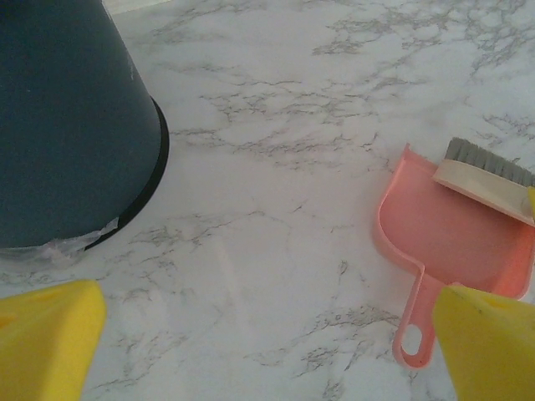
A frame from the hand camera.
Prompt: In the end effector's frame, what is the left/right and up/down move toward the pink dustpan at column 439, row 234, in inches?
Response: right: 6.4 inches / down: 4.4 inches

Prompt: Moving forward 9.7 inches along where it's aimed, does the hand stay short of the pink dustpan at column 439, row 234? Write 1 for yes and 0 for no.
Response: 0

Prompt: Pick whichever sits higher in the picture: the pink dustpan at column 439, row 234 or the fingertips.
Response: the pink dustpan at column 439, row 234

